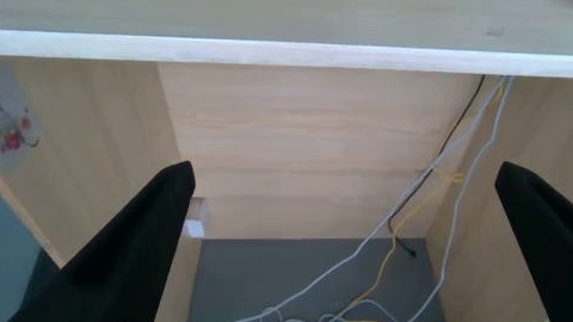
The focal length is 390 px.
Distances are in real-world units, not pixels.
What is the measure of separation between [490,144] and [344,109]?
34.3cm

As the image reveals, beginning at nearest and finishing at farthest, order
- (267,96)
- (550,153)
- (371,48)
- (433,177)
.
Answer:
(371,48), (550,153), (267,96), (433,177)

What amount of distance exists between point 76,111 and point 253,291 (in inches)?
29.92

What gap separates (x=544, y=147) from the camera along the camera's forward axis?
70.6 centimetres

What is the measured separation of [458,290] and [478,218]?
218 millimetres

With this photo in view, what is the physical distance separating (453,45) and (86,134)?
1.557ft

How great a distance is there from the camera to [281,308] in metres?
1.100

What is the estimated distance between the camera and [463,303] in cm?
98.0

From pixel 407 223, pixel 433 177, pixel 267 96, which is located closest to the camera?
pixel 267 96

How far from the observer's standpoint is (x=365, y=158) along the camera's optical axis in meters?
1.018

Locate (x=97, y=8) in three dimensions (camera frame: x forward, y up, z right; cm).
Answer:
(29.5, 10.4, -12.9)

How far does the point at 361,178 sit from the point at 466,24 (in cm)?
79.0

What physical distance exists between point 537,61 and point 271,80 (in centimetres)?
64.3

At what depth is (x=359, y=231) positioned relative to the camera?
4.023 ft

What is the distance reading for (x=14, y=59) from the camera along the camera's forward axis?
422mm

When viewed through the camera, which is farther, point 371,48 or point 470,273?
point 470,273

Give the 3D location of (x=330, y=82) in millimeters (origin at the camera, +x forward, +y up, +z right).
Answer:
(872, 167, 96)

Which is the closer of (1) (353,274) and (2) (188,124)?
(2) (188,124)

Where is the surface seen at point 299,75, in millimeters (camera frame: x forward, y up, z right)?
(865, 180, 29)

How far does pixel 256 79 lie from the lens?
2.838 feet

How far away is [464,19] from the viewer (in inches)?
11.99

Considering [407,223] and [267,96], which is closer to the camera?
[267,96]

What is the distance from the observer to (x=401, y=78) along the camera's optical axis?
0.859 meters
